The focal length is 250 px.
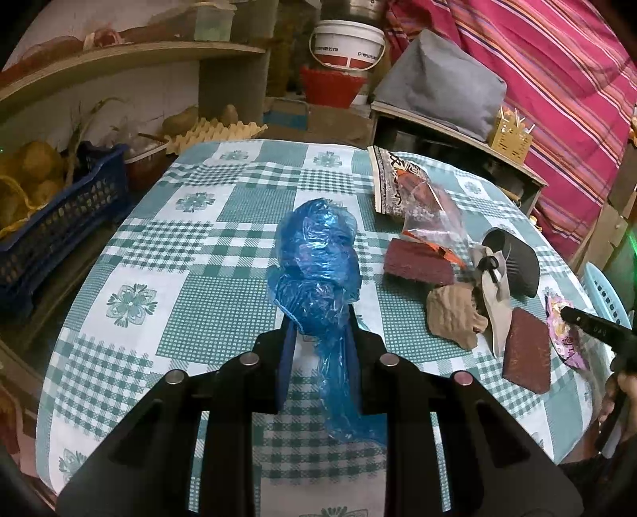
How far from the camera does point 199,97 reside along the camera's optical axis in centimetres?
67.2

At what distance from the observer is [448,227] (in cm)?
20.3

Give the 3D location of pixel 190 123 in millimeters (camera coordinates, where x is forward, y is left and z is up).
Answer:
(591, 384, 390)

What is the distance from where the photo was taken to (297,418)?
0.118 m

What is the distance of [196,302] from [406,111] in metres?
0.934

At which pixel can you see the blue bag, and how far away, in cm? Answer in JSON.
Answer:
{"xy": [316, 271], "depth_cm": 10.9}

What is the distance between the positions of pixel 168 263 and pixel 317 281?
0.511 feet

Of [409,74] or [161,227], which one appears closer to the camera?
[161,227]

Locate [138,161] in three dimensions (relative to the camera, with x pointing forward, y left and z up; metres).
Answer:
(0.349, 0.340, 0.174)

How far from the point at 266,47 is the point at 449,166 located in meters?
0.614

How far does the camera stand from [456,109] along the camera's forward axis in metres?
0.690

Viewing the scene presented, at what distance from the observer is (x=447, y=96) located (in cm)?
67.5

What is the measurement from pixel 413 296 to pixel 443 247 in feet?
0.165

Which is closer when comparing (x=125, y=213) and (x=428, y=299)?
(x=428, y=299)

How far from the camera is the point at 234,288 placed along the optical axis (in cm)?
18.3

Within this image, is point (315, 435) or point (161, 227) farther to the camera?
point (161, 227)

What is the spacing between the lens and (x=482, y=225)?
0.326 meters

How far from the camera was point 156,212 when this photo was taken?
238mm
